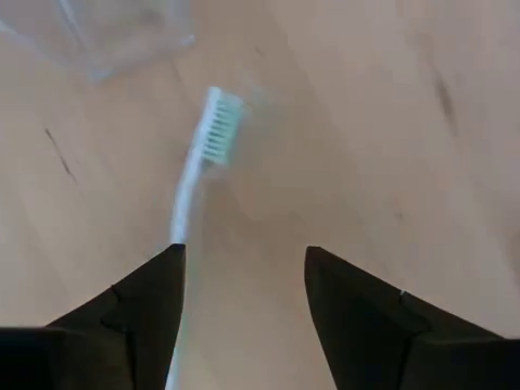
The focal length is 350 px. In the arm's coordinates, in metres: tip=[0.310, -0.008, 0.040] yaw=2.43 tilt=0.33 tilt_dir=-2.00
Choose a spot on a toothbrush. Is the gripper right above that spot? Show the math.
Toothbrush: at (224, 108)
Going straight down, the gripper lands at: (245, 237)
Error right in the image: about -0.009 m
Error up in the image: about 0.057 m
Image right, in the arm's axes = (cos(yaw), sin(yaw)) = (cos(2.43), sin(2.43)) = (-0.757, 0.653)
Image up, in the arm's axes = (-sin(yaw), cos(yaw)) = (-0.653, -0.757)
Move = error right * image right + error up * image up = -0.009 * (-0.757, 0.653) + 0.057 * (-0.653, -0.757) = (-0.030, -0.049) m
Target = tip + move = (0.310, -0.008) + (-0.030, -0.049) = (0.280, -0.057) m
Length of the move = sqrt((-0.030)^2 + (-0.049)^2) = 0.057 m
Lined up (within 0.02 m)? 0.057 >= 0.02, so no
